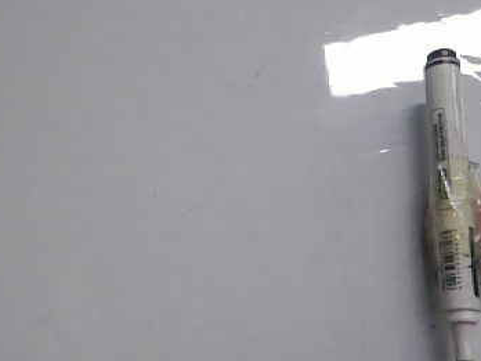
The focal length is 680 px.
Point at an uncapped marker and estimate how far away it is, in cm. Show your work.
Position in the image: (458, 217)
Opposite edges: (428, 218), (475, 213)
Span in the image = √((475 − 428)² + (218 − 213)²) = 47 px
Real span ≈ 1.8 cm
Depth = focal length × real span / span in the image = 680 × 1.8 / 47 = 26.0 cm
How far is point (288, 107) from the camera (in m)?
0.311
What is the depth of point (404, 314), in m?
0.278
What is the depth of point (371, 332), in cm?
27.7
